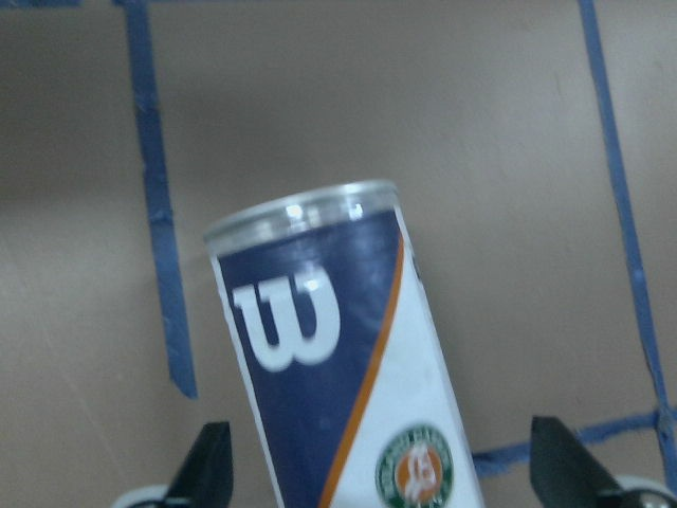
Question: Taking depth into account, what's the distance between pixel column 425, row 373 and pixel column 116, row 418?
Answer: Close to 13.5 centimetres.

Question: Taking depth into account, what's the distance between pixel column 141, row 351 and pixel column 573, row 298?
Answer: Close to 21.7 centimetres.

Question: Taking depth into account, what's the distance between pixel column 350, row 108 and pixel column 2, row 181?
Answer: Close to 15.7 centimetres.

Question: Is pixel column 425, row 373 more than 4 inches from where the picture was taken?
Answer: Yep.

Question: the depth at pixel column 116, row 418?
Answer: About 20.8 centimetres from the camera.

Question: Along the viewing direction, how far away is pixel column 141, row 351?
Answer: Maybe 21.3 centimetres.

